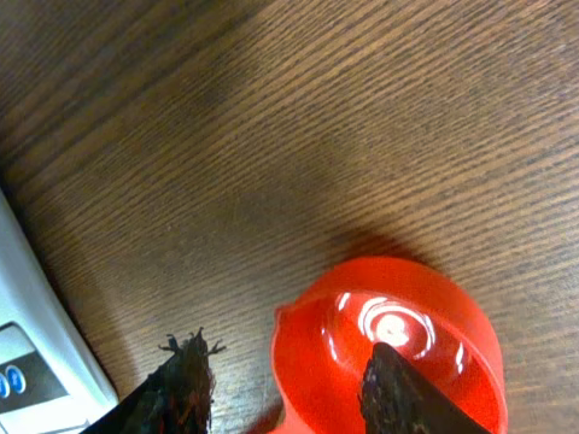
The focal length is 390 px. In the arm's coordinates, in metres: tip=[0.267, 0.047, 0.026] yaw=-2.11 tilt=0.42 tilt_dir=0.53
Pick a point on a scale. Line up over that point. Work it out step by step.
Scale: pixel (7, 377)
Spot straight below the gripper: (327, 308)
Error right in the image ≈ -0.145 m
Error up in the image ≈ -0.057 m
Image right, in the arm's axes = (cos(yaw), sin(yaw)) = (cos(-2.11), sin(-2.11)) = (-0.513, -0.858)
Image up, in the arm's axes = (-sin(yaw), cos(yaw)) = (0.858, -0.513)
Move = error right · image right + error up · image up = -0.145 · (-0.513, -0.858) + (-0.057) · (0.858, -0.513) = (0.025, 0.154) m
New position = tip + move = (0.267, 0.047) + (0.025, 0.154) = (0.292, 0.201) m
Distance to move = √(0.025² + 0.154²) = 0.156 m
Lined up already (within 0.02 m)? 0.156 ≥ 0.02, so no
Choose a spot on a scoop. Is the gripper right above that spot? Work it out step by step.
Scoop: pixel (317, 368)
Spot straight below the gripper: (327, 308)
Error right in the image ≈ -0.002 m
Error up in the image ≈ -0.019 m
Image right, in the arm's axes = (cos(yaw), sin(yaw)) = (cos(-2.11), sin(-2.11)) = (-0.513, -0.858)
Image up, in the arm's axes = (-sin(yaw), cos(yaw)) = (0.858, -0.513)
Move = error right · image right + error up · image up = -0.002 · (-0.513, -0.858) + (-0.019) · (0.858, -0.513) = (-0.015, 0.011) m
New position = tip + move = (0.267, 0.047) + (-0.015, 0.011) = (0.252, 0.058) m
Distance to move = √((-0.015)² + 0.011²) = 0.019 m
Lined up (within 0.02 m)? 0.019 < 0.02, so yes
